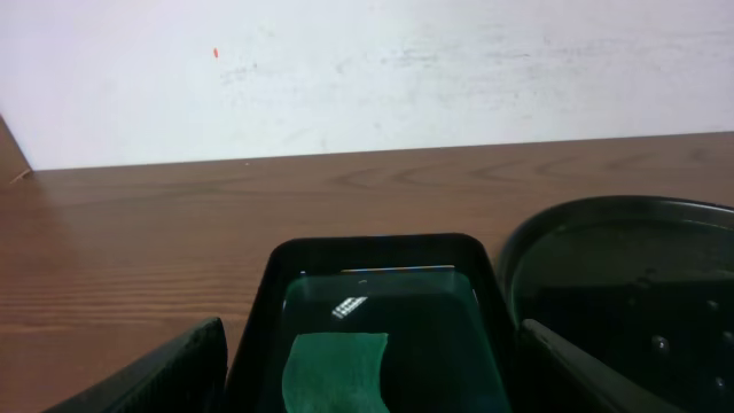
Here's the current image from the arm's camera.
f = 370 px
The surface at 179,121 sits 23.6in from the camera.
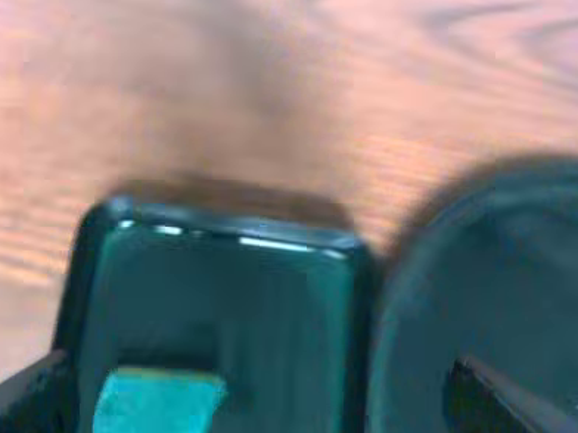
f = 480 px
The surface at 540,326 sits 14.0in from the camera.
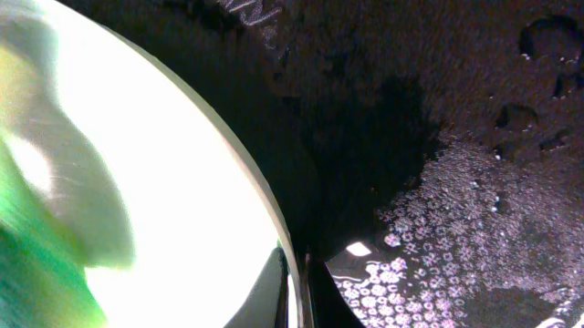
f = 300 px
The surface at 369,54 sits 2.8in from the camera.
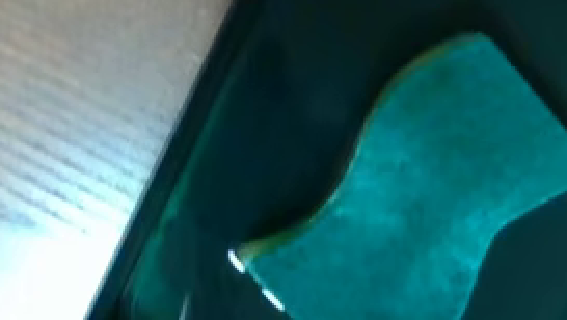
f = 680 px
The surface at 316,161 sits 10.1in from the camera.
